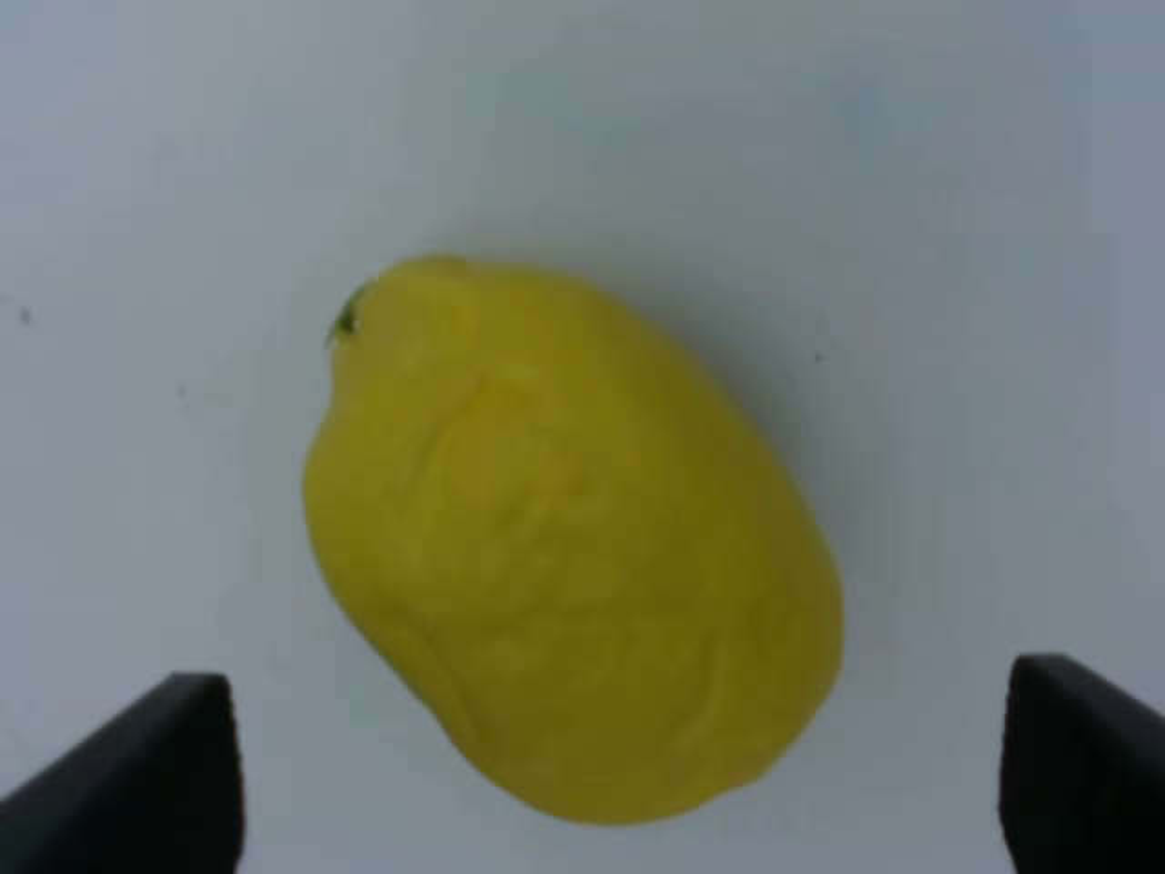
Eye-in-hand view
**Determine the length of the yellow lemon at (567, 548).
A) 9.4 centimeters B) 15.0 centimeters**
A

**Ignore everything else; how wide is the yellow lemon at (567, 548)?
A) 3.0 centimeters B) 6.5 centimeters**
B

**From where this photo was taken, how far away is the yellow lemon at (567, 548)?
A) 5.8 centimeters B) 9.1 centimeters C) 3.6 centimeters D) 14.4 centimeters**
D

